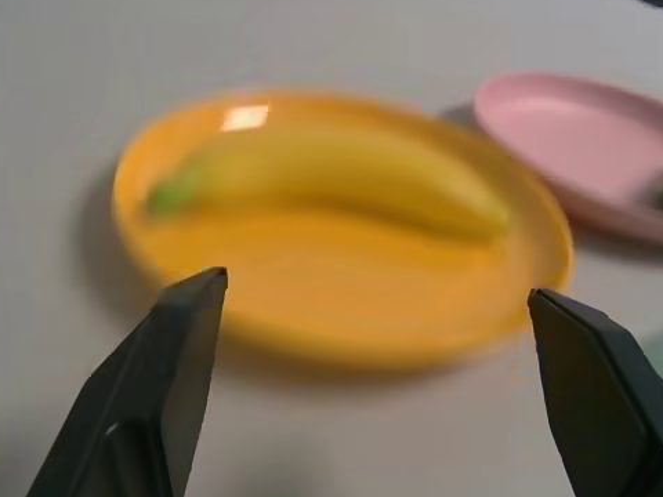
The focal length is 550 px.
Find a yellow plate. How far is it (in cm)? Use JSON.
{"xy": [332, 287], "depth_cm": 21.9}
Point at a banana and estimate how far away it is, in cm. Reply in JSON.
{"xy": [369, 170], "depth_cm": 25.0}
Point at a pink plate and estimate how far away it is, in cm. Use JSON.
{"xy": [600, 141], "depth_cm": 33.5}
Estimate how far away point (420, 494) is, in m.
0.159
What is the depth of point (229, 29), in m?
0.411
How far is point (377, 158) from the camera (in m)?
0.250
